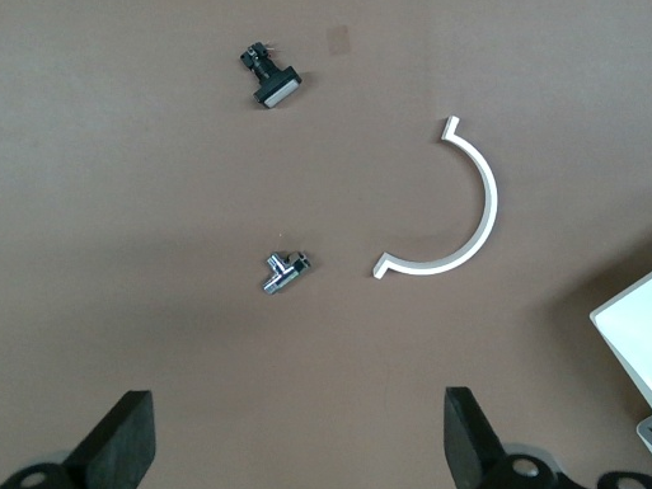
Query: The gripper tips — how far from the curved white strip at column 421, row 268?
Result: The curved white strip at column 421, row 268 is 403 mm away.
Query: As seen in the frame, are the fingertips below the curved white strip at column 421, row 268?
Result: Yes.
